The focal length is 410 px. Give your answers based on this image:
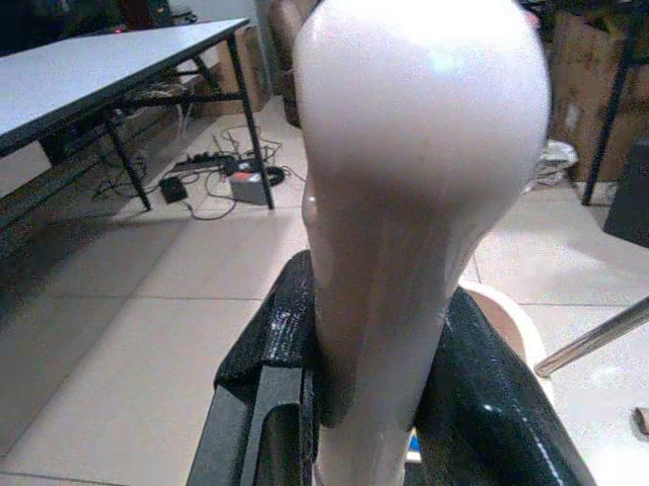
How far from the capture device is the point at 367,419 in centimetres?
6.8

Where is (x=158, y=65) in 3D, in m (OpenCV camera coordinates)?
(-0.342, -0.362, 0.828)

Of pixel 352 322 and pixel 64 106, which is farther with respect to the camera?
pixel 64 106

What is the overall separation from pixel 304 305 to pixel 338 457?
36 millimetres

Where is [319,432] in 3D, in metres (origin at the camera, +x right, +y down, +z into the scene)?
(-0.002, 0.034, 0.075)

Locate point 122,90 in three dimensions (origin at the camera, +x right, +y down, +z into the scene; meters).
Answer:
(-0.368, -0.275, 0.733)

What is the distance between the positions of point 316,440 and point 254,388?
0.018m

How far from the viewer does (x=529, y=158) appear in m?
0.063

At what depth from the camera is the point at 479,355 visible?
60 mm

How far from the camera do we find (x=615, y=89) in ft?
3.602

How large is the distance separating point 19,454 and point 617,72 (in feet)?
5.444

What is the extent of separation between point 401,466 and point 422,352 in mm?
67

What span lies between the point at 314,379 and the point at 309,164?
3.3cm

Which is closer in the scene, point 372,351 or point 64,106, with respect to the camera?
point 372,351

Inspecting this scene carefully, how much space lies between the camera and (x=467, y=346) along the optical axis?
6.2 centimetres

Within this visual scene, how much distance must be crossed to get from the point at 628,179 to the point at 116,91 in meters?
1.200

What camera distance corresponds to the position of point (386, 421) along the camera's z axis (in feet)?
0.225

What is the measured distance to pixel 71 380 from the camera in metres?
0.964

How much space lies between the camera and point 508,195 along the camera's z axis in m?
0.063

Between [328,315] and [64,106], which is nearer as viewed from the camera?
[328,315]

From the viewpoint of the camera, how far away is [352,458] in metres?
0.080
